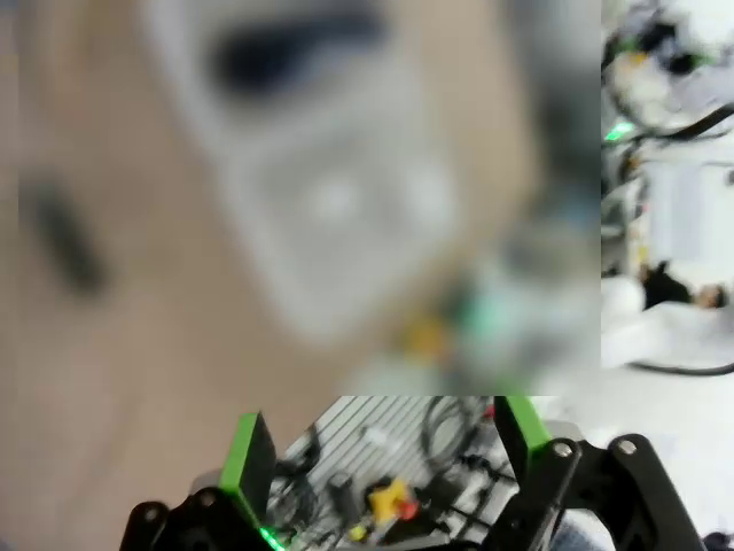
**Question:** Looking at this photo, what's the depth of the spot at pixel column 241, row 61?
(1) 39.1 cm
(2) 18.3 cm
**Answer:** 1

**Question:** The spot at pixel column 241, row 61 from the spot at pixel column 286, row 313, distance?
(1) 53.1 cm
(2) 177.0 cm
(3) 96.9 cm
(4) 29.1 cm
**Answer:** 4

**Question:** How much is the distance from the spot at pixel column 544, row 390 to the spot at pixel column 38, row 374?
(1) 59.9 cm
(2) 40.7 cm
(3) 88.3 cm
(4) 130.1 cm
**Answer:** 4

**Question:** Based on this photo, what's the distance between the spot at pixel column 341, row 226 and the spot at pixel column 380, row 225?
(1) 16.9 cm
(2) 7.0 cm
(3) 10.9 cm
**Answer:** 2

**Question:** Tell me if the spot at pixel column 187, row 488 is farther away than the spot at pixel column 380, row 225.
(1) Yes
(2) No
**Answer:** 2

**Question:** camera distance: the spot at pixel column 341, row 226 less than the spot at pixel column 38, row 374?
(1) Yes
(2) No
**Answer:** 2

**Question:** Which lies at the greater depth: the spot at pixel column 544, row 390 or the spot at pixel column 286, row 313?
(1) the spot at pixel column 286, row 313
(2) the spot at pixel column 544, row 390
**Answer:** 2

